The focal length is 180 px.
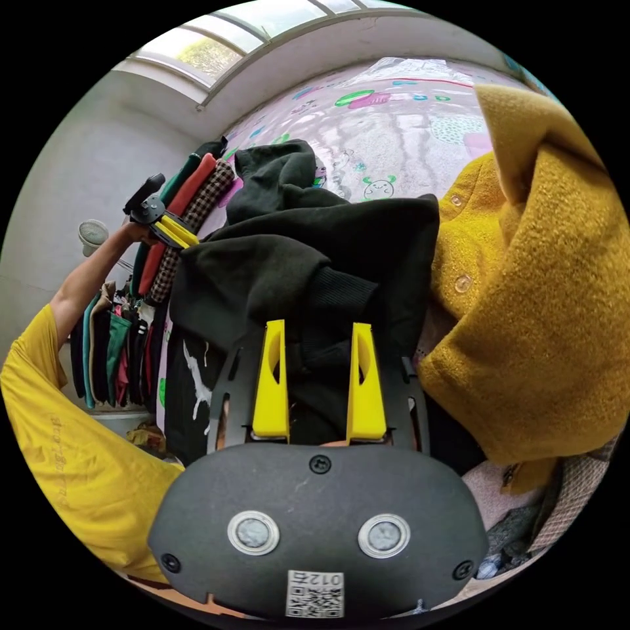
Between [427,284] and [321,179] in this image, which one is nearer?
[427,284]

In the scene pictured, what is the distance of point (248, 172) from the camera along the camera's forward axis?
1.192 feet

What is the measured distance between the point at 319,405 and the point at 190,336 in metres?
0.399

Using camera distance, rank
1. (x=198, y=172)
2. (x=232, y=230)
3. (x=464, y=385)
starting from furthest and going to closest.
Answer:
(x=198, y=172) > (x=232, y=230) > (x=464, y=385)

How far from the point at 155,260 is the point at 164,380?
447 millimetres

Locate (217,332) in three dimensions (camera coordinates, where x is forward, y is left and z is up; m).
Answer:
(0.284, 0.165, -0.021)

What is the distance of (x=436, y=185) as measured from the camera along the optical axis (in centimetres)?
18.2

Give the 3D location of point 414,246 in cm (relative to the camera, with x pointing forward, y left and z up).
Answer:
(13.6, -8.6, 6.3)

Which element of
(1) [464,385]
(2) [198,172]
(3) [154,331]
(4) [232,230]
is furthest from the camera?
(3) [154,331]

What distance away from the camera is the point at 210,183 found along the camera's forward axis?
0.463 m

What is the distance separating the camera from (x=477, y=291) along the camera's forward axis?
0.334 ft

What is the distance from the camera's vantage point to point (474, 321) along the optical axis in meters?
0.085

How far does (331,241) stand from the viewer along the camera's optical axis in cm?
17.7

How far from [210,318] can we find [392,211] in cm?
32.0

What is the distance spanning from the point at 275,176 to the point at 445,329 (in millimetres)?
383

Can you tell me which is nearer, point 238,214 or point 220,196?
point 238,214

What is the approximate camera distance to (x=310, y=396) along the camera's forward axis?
7.83 inches

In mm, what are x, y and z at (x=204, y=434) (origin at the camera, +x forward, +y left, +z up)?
(325, 253, -261)

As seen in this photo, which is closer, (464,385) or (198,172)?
(464,385)

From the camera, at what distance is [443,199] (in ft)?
0.558

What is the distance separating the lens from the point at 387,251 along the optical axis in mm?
150

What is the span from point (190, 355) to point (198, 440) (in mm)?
220

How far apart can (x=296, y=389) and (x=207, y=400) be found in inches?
11.14
